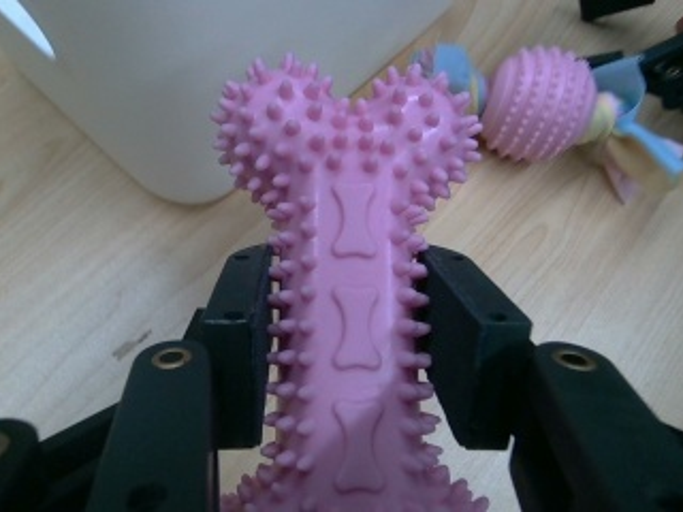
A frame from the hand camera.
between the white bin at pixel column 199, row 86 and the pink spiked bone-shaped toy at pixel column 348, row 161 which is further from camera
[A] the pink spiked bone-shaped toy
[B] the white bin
[B]
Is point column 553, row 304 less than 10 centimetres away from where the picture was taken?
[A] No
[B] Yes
[A]
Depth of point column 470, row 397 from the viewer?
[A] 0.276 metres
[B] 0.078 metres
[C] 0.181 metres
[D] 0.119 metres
[B]
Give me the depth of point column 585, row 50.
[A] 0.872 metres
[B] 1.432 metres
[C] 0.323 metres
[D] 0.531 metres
[C]
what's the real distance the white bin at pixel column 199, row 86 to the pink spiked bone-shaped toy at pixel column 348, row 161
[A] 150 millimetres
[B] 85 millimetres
[B]
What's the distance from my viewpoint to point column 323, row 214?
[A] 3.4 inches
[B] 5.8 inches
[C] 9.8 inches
[A]
